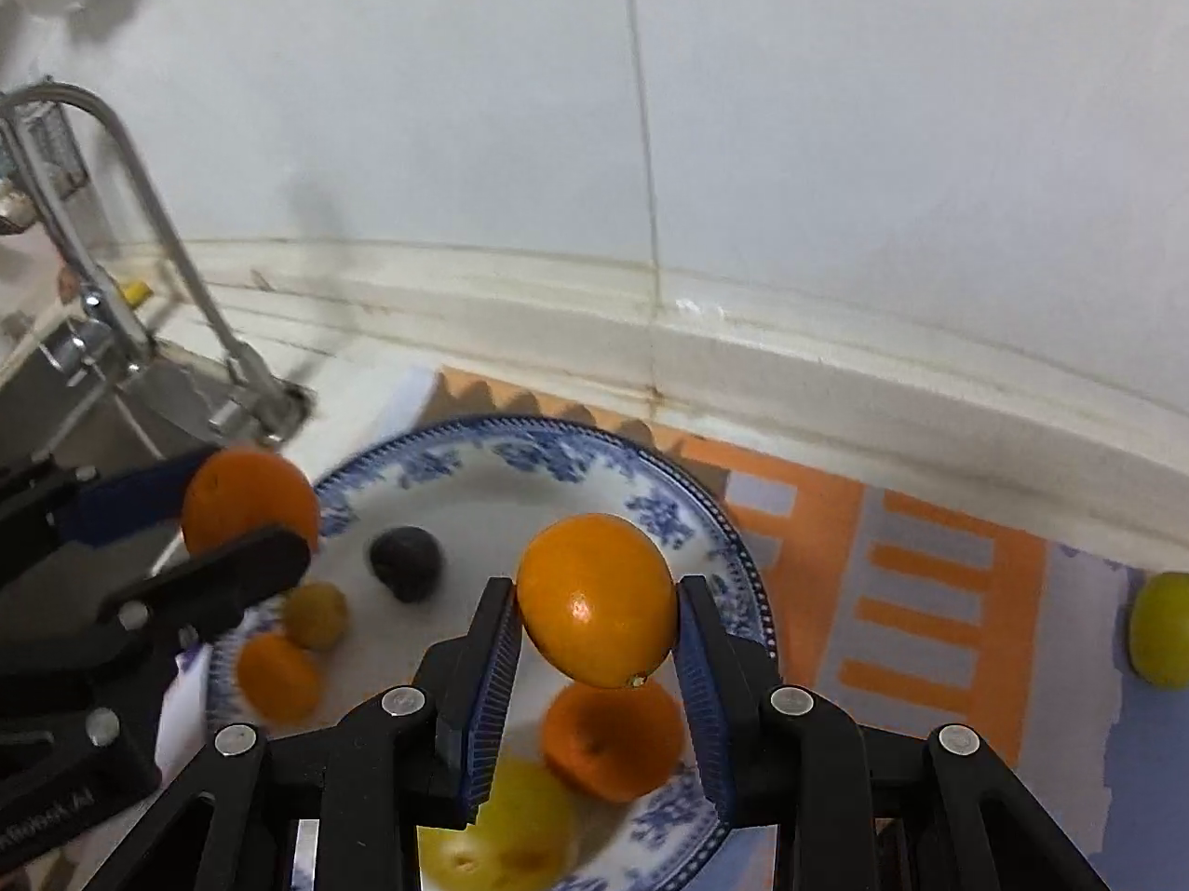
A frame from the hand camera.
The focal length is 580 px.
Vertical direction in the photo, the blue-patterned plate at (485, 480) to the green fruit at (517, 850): down.
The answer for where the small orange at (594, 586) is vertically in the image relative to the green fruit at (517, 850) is up.
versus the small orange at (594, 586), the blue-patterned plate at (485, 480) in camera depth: farther
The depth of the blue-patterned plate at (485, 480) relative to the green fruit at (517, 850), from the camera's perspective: farther.
